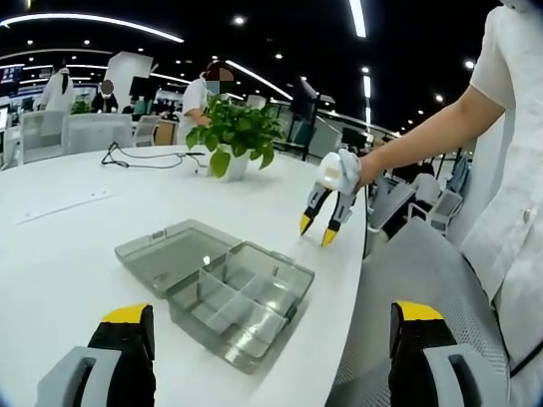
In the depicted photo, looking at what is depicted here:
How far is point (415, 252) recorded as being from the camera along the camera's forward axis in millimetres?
282

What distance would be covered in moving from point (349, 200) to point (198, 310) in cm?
32.6

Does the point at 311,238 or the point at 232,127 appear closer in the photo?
the point at 311,238

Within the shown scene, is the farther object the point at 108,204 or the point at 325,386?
the point at 108,204

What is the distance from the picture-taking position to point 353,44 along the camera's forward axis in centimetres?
271.9

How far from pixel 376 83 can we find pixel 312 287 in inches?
195.98

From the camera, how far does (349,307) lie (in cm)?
28.1

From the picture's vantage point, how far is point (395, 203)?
1.229 m

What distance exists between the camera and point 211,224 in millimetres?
423

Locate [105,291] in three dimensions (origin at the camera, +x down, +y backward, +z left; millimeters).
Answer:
(108, -185, 210)

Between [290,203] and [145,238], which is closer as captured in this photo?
[145,238]

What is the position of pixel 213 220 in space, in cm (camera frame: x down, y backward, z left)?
(3.7, -44.3, 12.7)

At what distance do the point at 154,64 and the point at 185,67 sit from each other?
3.260 feet

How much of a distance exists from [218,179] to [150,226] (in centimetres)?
39.7

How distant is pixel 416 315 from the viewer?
0.247 ft

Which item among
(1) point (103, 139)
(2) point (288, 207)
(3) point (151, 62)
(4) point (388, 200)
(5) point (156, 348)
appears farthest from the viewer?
(3) point (151, 62)

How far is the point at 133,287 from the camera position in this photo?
0.212m

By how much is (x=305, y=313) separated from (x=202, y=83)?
165.6 centimetres

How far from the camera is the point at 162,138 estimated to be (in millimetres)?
3991

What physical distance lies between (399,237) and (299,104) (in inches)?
76.41

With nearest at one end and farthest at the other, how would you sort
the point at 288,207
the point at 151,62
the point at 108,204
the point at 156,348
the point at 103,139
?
the point at 156,348, the point at 108,204, the point at 288,207, the point at 103,139, the point at 151,62

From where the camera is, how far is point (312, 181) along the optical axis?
3.730 ft

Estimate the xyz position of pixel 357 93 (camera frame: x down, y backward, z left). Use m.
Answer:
(-2.770, -4.412, -2.140)
